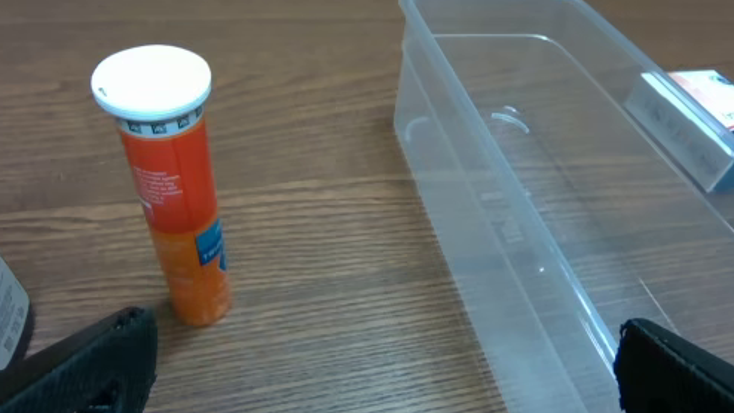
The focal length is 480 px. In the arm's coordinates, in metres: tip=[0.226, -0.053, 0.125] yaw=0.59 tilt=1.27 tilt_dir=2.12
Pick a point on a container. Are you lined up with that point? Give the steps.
Container: pixel (589, 244)
Where the gripper would land if lowered straight down: below the image
Offset right in the image ≈ 0.149 m
Offset up in the image ≈ 0.140 m
Image right, in the arm's axes = (cos(yaw), sin(yaw)) = (cos(0.59), sin(0.59)) = (0.831, 0.556)
Image up, in the arm's axes = (-sin(yaw), cos(yaw)) = (-0.556, 0.831)
Move = offset right × image right + offset up × image up = 0.149 × (0.831, 0.556) + 0.140 × (-0.556, 0.831) = (0.046, 0.199) m
Target = tip + move = (0.226, -0.053) + (0.046, 0.199) = (0.272, 0.146) m
Distance to move = √(0.046² + 0.199²) = 0.204 m
Lined up (within 0.02 m)? 0.204 ≥ 0.02, so no
